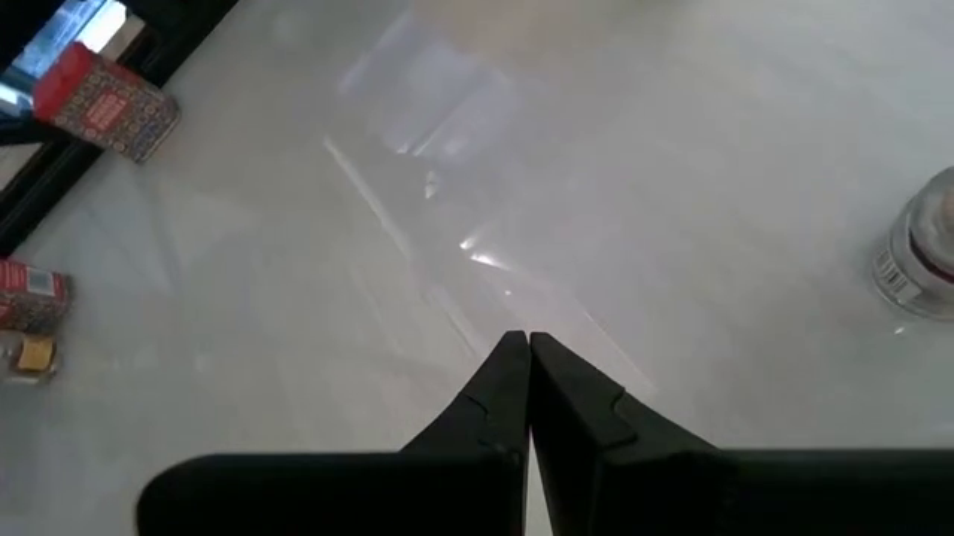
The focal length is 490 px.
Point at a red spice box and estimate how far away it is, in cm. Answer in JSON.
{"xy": [94, 99], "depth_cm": 39.4}
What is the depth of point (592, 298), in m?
0.23
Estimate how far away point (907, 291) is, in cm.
16.5
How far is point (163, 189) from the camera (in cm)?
42.6
